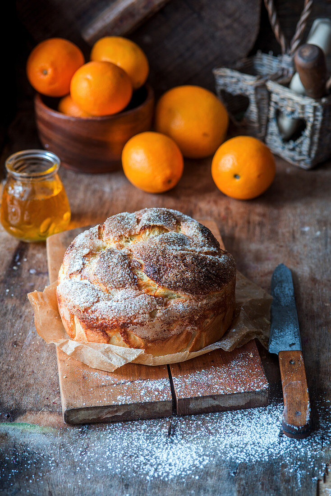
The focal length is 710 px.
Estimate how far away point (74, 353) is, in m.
0.71
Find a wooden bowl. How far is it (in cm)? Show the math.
Position in the image: (93, 132)
Edges: (40, 140), (151, 122)
Size in pixels = √((151 − 40)² + (140 − 122)²) = 112 px
True size ≈ 15.5 cm
Depth = focal length × true size / size in pixels = 710 × 15.5 / 112 = 98.3 cm
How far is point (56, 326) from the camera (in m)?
0.74
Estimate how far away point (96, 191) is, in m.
0.98
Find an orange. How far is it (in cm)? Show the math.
Position in the image: (192, 120)
Edges: (164, 94), (219, 144)
Size in pixels = √((219 − 164)² + (144 − 94)²) = 74 px
True size ≈ 10.5 cm
Depth = focal length × true size / size in pixels = 710 × 10.5 / 74 = 100.7 cm
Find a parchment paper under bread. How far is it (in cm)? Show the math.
Position in the image: (121, 355)
Edges: (41, 336), (268, 322)
Size in pixels = √((268 − 41)² + (336 − 322)²) = 227 px
True size ≈ 23.4 cm
Depth = focal length × true size / size in pixels = 710 × 23.4 / 227 = 73.2 cm
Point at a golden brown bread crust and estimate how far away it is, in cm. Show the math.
Position in the image: (147, 284)
Edges: (58, 281), (233, 286)
Size in pixels = √((233 − 58)² + (286 − 281)²) = 175 px
True size ≈ 17.4 cm
Depth = focal length × true size / size in pixels = 710 × 17.4 / 175 = 70.6 cm
